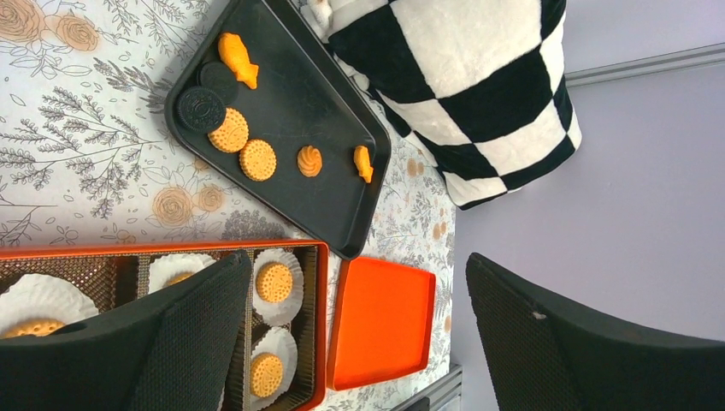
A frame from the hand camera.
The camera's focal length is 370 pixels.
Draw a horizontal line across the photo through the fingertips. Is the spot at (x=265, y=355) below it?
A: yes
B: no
A
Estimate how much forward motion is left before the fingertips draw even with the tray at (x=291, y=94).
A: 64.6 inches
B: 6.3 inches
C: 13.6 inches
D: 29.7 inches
C
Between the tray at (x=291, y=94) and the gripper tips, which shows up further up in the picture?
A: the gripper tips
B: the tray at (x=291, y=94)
B
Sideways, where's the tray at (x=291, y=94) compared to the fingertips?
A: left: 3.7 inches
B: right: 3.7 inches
A
